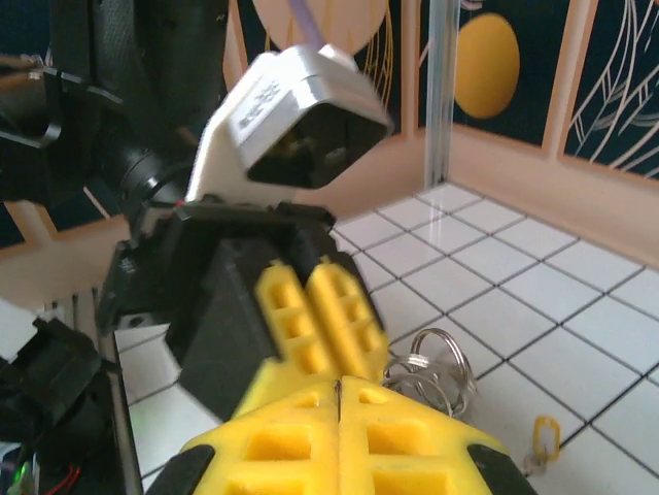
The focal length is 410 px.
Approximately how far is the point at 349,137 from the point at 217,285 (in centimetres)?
6.8

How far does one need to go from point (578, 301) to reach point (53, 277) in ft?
2.567

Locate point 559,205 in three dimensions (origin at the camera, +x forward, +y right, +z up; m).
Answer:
(0.723, 0.413, 0.082)

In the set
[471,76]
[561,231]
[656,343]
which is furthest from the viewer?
[471,76]

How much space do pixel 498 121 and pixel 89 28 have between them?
2.481 feet

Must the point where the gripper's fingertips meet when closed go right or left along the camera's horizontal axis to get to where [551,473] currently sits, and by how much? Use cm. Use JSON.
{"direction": "right", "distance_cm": 19.9}

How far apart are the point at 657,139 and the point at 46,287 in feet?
3.071

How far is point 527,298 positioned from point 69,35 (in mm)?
569

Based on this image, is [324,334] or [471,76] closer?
[324,334]

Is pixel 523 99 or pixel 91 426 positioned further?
pixel 523 99

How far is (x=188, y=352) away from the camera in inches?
5.77

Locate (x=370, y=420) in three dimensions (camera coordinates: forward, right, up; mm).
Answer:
(71, 7, -29)

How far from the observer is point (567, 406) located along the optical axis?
418 mm

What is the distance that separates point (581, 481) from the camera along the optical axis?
0.357m

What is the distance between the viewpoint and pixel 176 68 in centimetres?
17.5

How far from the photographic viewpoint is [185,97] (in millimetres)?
185

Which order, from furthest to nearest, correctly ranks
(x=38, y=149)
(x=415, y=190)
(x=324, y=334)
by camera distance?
(x=415, y=190)
(x=38, y=149)
(x=324, y=334)

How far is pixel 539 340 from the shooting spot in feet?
1.625

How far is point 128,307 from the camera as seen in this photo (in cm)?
14.9

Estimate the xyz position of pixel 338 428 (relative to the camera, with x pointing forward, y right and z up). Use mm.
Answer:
(68, 2, -30)

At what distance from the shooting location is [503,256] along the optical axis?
0.649m

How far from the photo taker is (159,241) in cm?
14.5

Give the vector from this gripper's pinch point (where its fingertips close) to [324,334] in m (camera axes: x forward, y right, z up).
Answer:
(0.062, -0.004, 0.003)

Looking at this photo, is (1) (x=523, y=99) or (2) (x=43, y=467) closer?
(2) (x=43, y=467)

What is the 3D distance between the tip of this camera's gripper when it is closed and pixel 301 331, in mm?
47

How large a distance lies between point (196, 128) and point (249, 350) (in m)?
0.123

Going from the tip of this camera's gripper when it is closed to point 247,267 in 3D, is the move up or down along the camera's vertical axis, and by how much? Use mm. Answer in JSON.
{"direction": "up", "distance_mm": 29}
